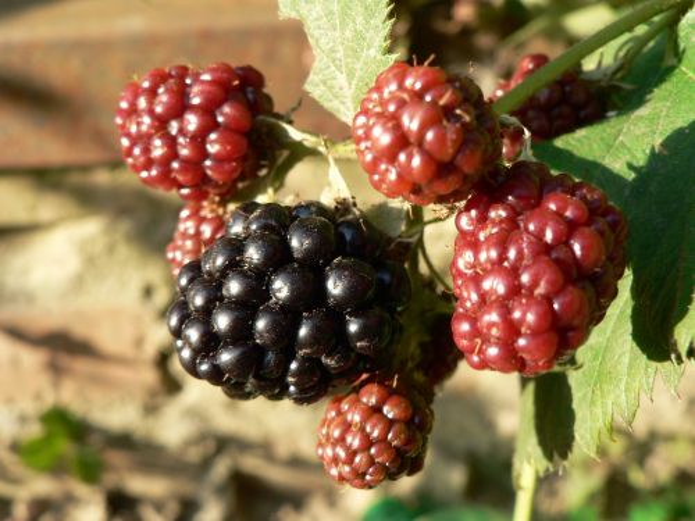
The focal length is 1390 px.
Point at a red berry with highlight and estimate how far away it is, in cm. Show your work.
Location: (534, 267)
Edges: (498, 370), (565, 175)
Size in the image = √((565 − 498)² + (370 − 175)²) = 206 px
Real size ≈ 2.0 cm
Depth = focal length × real size / size in the image = 1390 × 2.0 / 206 = 13.5 cm
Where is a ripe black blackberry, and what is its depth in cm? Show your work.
Location: (288, 302)
Edges: (174, 335), (405, 271)
Size in the image = √((405 − 174)² + (335 − 271)²) = 240 px
Real size ≈ 2.5 cm
Depth = focal length × real size / size in the image = 1390 × 2.5 / 240 = 14.5 cm
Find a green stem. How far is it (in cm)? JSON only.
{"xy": [431, 264], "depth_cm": 15.8}
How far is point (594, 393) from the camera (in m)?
0.16
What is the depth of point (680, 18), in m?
0.16
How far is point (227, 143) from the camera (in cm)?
15.5
